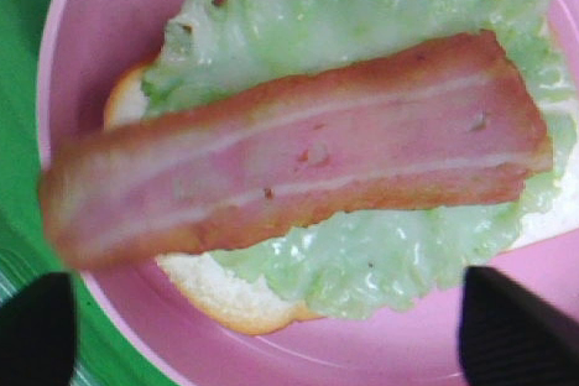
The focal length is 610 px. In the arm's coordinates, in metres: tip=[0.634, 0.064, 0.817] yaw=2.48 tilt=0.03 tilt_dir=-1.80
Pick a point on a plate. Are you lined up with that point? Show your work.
Plate: pixel (376, 384)
Spot straight below the gripper: (265, 238)
Gap right in the picture ≈ 0.040 m
Gap up in the picture ≈ -0.074 m
Picture right, in the arm's axes = (cos(yaw), sin(yaw)) = (cos(2.48), sin(2.48)) = (-0.789, 0.614)
Picture up, in the arm's axes = (-sin(yaw), cos(yaw)) = (-0.614, -0.789)
Move = gap right × picture right + gap up × picture up = 0.040 × (-0.789, 0.614) + (-0.074) × (-0.614, -0.789) = (0.014, 0.083) m
Target = tip + move = (0.634, 0.064) + (0.014, 0.083) = (0.648, 0.147) m
Length of the move = √(0.014² + 0.083²) = 0.084 m
Lined up (within 0.02 m)? 0.084 ≥ 0.02, so no
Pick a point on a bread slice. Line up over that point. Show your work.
Bread slice: pixel (241, 306)
Spot straight below the gripper: (265, 238)
Gap right in the picture ≈ -0.006 m
Gap up in the picture ≈ -0.041 m
Picture right, in the arm's axes = (cos(yaw), sin(yaw)) = (cos(2.48), sin(2.48)) = (-0.789, 0.614)
Picture up, in the arm's axes = (-sin(yaw), cos(yaw)) = (-0.614, -0.789)
Move = gap right × picture right + gap up × picture up = -0.006 × (-0.789, 0.614) + (-0.041) × (-0.614, -0.789) = (0.030, 0.029) m
Target = tip + move = (0.634, 0.064) + (0.030, 0.029) = (0.664, 0.093) m
Length of the move = √(0.030² + 0.029²) = 0.042 m
Lined up before moving (within 0.02 m)? 0.042 ≥ 0.02, so no
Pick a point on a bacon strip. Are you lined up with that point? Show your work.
Bacon strip: pixel (434, 124)
Spot straight below the gripper: (265, 238)
Gap right in the picture ≈ 0.039 m
Gap up in the picture ≈ 0.029 m
Picture right, in the arm's axes = (cos(yaw), sin(yaw)) = (cos(2.48), sin(2.48)) = (-0.789, 0.614)
Picture up, in the arm's axes = (-sin(yaw), cos(yaw)) = (-0.614, -0.789)
Move = gap right × picture right + gap up × picture up = 0.039 × (-0.789, 0.614) + 0.029 × (-0.614, -0.789) = (-0.049, 0.001) m
Target = tip + move = (0.634, 0.064) + (-0.049, 0.001) = (0.585, 0.065) m
Length of the move = √((-0.049)² + 0.001²) = 0.049 m
Lined up (within 0.02 m)? 0.049 ≥ 0.02, so no
